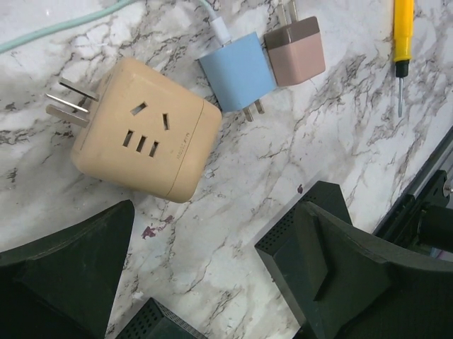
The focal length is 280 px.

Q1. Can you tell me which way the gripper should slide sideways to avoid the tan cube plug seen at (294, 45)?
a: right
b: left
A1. b

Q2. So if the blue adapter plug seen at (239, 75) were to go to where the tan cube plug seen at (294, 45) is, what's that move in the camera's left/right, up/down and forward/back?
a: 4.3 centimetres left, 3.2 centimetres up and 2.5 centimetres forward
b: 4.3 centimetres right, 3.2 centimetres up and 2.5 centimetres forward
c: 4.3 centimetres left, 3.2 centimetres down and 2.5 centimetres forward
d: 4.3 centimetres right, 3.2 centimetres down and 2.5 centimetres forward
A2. b

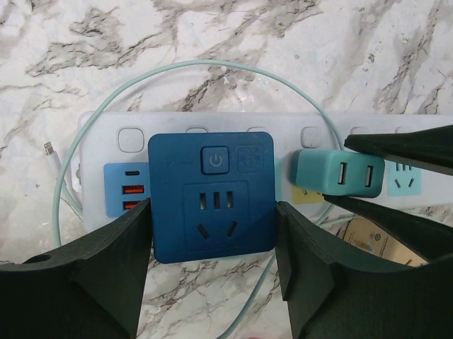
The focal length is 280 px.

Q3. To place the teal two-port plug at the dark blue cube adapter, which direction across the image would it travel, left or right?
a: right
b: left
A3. b

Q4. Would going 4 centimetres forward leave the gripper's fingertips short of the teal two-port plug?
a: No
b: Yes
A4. a

